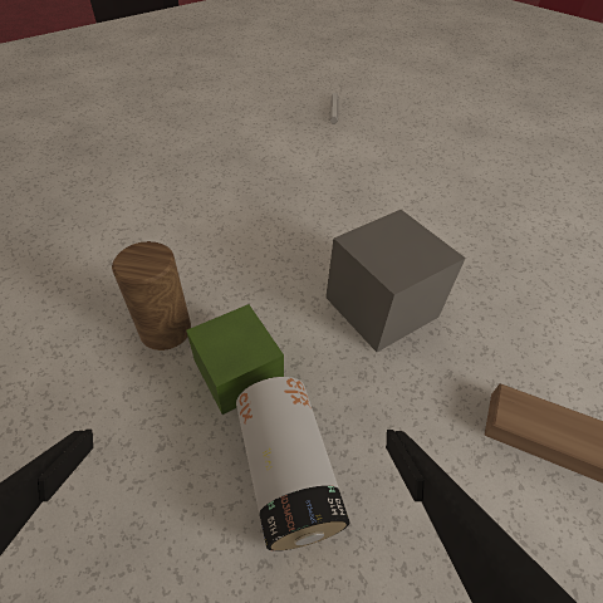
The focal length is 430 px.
<question>Lateral offset, tool tip to the block at [577, 442]?</question>
<answer>14.5 centimetres to the right</answer>
<question>What planar move lines the claw up with the block at [234, 354], no forward motion?</question>
<answer>0.8 centimetres to the left, 0.6 centimetres up</answer>
<question>Would you say the end effector should go up or down, in its camera view, to point directly at the cube at [391, 278]?</question>
<answer>up</answer>
<question>Should the TCP slide left or right to align with the cube at [391, 278]?</question>
<answer>right</answer>
<question>How far sideways must you move the gripper to be aligned with the driver bit at [334, 107]?</question>
<answer>7.0 centimetres to the right</answer>
<question>Give me the side offset to the cylinder at [153, 294], measured from the fingertips.</question>
<answer>4.6 centimetres to the left</answer>
